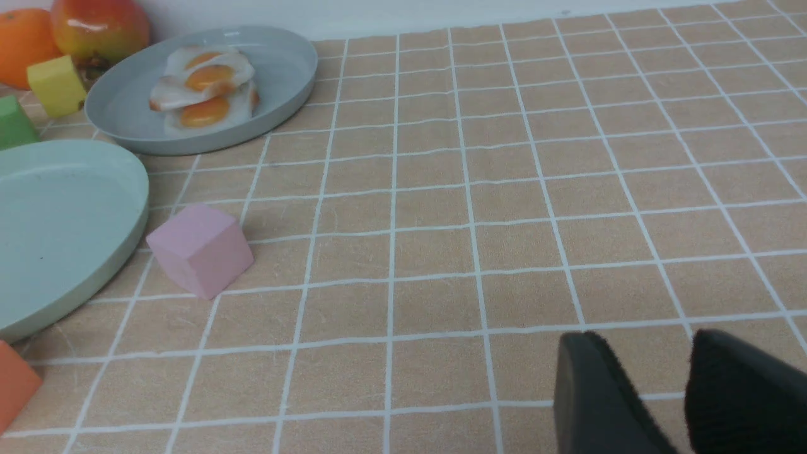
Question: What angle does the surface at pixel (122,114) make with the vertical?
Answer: Roughly 78°

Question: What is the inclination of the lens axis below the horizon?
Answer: Roughly 42°

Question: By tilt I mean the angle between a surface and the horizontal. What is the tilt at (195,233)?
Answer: Roughly 1°

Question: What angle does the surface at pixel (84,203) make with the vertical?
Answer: Roughly 87°

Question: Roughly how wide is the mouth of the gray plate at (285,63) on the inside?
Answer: Roughly 7.0 inches

